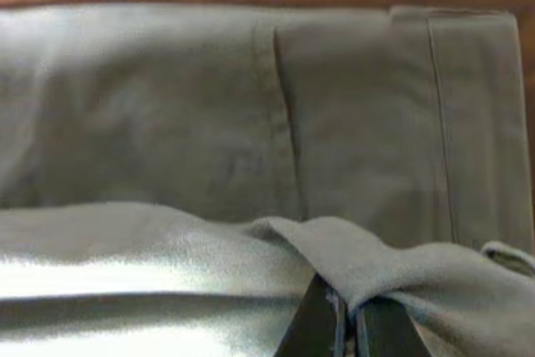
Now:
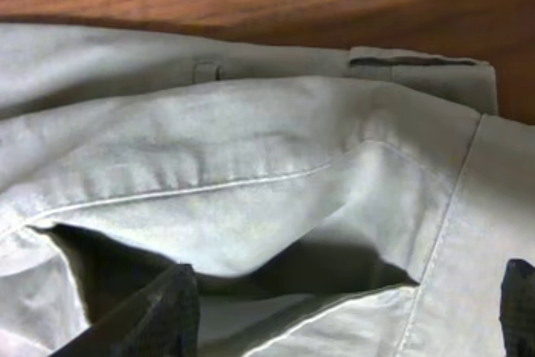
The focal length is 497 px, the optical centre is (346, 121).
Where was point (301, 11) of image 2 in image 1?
out of view
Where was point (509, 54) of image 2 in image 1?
out of view
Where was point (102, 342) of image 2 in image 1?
on the gripper
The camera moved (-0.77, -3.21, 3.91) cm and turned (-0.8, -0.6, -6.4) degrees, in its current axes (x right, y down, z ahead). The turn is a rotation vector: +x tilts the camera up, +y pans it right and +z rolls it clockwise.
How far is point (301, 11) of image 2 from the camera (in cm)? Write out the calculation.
In image 1: out of view, so can't triangulate
Estimated depth ≈ 21.1 cm
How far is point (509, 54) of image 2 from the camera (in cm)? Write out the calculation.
In image 1: out of view, so can't triangulate
Estimated depth ≈ 19.2 cm
